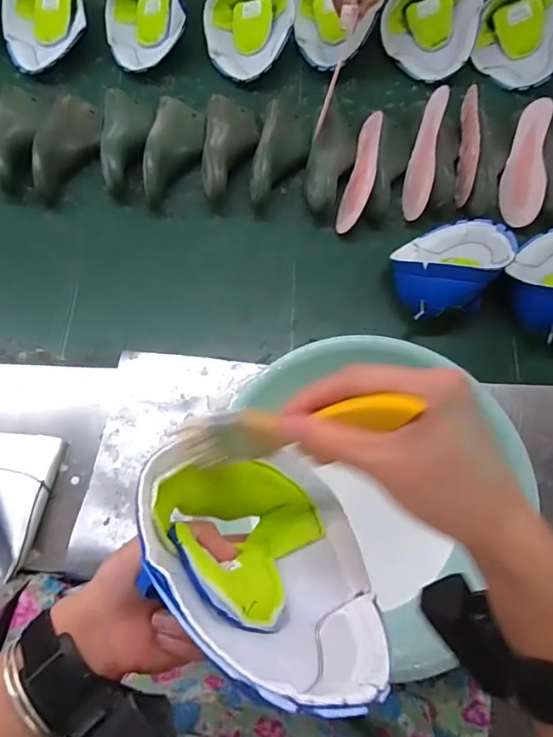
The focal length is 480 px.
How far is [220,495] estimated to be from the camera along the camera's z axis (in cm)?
33.2

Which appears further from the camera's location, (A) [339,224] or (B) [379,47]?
(B) [379,47]

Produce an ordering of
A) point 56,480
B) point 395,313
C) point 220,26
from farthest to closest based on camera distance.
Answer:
point 220,26 > point 395,313 > point 56,480

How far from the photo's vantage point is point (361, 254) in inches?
27.86

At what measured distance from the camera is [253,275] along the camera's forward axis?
69.0 cm

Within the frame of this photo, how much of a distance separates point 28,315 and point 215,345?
0.871ft

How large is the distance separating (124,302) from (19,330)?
0.146 meters

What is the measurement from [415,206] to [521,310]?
8.45 inches

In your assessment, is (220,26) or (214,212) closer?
(214,212)

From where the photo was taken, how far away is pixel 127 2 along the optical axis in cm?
83.0

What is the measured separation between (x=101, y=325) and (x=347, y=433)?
1.667 ft

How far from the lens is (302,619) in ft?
0.906

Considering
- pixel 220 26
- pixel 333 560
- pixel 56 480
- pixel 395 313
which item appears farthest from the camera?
pixel 220 26

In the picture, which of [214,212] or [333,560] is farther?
[214,212]

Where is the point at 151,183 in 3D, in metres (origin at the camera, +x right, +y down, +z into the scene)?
(-0.181, -0.266, 0.691)

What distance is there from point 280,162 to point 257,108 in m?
0.127

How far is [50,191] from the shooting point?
70.4 cm

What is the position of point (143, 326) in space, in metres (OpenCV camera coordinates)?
(-0.185, -0.059, 0.668)

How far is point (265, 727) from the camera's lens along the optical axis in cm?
36.5

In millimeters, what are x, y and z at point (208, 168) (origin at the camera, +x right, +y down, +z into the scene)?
(-97, -287, 688)

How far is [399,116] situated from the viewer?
0.783 m

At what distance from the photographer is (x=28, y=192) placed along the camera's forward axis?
2.347 ft

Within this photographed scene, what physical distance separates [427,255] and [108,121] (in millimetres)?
515
